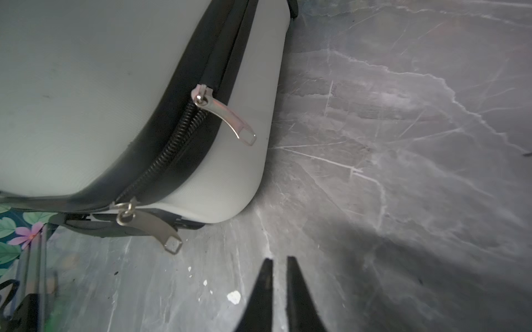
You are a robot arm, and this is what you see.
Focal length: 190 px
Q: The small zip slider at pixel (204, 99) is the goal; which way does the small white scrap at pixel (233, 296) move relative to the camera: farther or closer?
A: closer
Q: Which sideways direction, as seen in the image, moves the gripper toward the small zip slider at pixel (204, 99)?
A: left
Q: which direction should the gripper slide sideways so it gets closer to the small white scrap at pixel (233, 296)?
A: left
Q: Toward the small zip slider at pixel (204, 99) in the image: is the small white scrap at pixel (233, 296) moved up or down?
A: up
